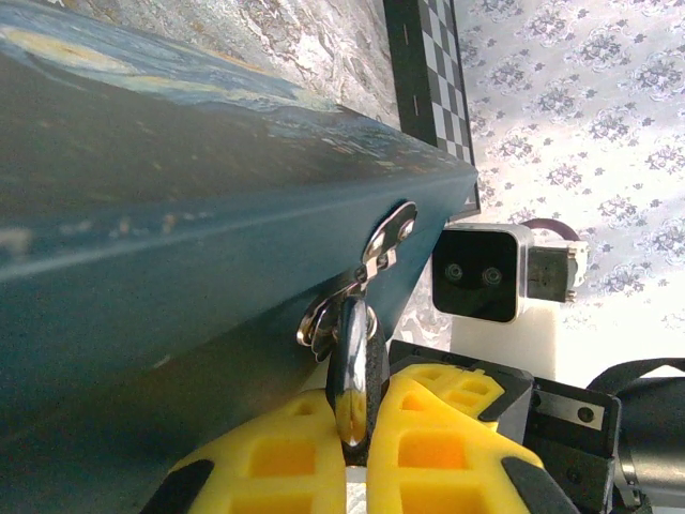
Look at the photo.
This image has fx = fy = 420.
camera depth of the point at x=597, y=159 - 624 mm
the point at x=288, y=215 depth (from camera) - 61 mm
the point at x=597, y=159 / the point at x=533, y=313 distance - 551 mm
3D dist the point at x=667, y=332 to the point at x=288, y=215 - 732 mm
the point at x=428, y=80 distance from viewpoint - 468 mm
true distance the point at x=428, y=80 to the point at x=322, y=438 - 468 mm
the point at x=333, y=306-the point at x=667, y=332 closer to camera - the point at x=333, y=306
